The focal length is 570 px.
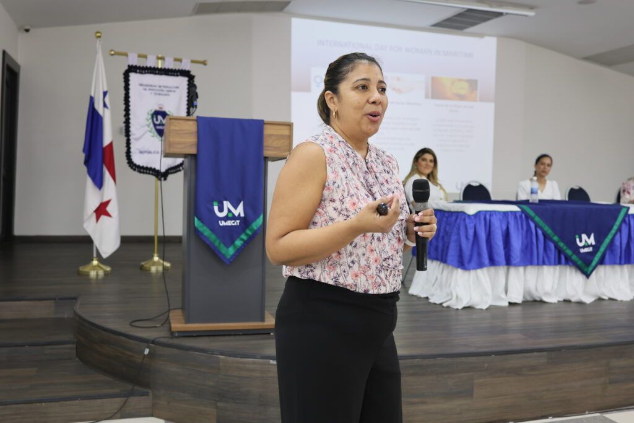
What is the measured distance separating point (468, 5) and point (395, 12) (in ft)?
3.11

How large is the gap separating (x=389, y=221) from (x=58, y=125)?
694 cm

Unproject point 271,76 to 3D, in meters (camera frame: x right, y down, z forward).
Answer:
(-0.61, -1.80, 7.57)

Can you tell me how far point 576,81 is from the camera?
9344 mm

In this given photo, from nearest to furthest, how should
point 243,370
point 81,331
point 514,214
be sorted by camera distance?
point 243,370 < point 81,331 < point 514,214

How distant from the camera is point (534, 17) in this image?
7520 millimetres

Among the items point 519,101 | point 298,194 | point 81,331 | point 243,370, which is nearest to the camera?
point 298,194

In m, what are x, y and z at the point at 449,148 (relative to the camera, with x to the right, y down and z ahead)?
(1.95, -0.92, 8.37)

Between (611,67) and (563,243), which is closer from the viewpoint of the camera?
(563,243)

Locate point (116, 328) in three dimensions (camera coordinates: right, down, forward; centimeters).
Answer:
(-103, 60, 294)

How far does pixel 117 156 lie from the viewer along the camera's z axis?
7195mm

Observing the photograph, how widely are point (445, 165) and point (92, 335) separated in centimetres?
629

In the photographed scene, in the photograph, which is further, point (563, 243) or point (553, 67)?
point (553, 67)

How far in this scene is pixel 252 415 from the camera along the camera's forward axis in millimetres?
2500

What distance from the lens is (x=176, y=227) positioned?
7.50m

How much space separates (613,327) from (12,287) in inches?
158

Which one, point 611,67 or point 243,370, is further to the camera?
point 611,67

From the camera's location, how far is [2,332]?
331 cm

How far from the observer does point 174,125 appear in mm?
2689

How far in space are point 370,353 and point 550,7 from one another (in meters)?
7.14

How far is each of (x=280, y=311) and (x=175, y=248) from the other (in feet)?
19.5

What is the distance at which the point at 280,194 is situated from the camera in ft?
4.04

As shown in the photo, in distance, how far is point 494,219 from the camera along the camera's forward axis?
399 centimetres
